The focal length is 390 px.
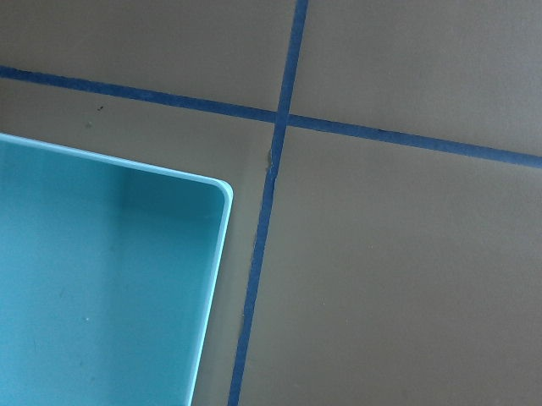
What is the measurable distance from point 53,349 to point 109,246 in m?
0.115

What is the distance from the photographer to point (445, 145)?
1.144 feet

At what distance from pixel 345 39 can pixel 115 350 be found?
354 millimetres

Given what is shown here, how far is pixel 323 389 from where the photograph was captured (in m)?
0.374

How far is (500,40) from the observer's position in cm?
33.9

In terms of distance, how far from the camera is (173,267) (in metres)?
0.361

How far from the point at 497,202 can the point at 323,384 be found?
234mm

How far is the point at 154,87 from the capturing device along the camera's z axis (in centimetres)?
34.7

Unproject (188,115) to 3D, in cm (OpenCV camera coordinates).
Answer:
(-7.5, -7.7, 34.9)

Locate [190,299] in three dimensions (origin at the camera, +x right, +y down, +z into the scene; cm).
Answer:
(-7.5, 9.1, 36.4)

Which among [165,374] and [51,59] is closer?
[51,59]

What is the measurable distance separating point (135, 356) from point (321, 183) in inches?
9.41

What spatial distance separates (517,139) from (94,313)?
0.417m

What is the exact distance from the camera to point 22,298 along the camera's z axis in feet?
1.199

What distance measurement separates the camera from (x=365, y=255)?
1.182 ft

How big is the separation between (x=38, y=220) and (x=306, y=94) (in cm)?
26.9

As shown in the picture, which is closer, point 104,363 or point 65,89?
point 65,89

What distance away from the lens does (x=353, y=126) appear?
348 mm

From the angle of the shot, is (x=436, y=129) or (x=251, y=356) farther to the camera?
(x=251, y=356)

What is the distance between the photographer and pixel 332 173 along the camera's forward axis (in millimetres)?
353

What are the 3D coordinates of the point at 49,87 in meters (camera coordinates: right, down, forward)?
(-0.198, -0.102, 0.348)
